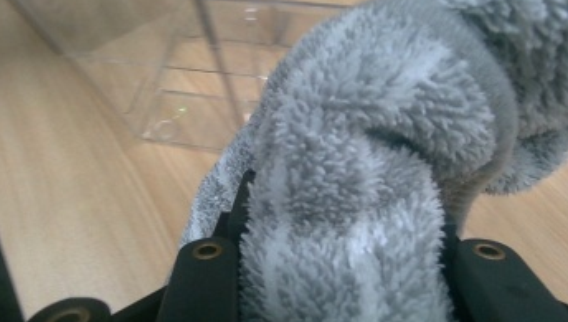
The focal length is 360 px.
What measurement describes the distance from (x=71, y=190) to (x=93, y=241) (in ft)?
0.13

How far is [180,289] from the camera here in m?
0.06

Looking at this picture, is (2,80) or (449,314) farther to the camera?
(2,80)

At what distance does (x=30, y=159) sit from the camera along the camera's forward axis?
245mm

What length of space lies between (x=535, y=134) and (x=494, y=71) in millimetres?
21

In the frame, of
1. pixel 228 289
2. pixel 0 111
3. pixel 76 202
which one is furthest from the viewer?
pixel 0 111

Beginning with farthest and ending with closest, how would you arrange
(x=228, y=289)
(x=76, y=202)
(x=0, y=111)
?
(x=0, y=111), (x=76, y=202), (x=228, y=289)

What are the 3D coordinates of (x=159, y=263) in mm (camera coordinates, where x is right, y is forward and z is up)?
(-72, 206, -59)

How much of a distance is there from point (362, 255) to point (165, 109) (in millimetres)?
223

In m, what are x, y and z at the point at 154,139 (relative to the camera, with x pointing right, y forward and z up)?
(-0.088, 0.247, 0.014)

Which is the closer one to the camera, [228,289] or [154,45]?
[228,289]

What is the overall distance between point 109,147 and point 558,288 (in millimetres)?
284

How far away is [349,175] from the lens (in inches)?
2.63

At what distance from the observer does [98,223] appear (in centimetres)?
22.0

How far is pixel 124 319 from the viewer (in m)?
0.07

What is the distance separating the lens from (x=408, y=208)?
0.07 metres

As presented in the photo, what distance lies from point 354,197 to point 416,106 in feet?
0.07

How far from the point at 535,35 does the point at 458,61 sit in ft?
0.05

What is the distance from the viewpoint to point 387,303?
6.3 cm

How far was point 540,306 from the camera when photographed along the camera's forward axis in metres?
0.06

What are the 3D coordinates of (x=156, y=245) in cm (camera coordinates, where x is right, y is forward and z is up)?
(-7.5, 21.1, -5.0)

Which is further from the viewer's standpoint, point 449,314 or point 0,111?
point 0,111

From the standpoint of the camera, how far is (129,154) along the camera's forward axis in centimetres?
24.2
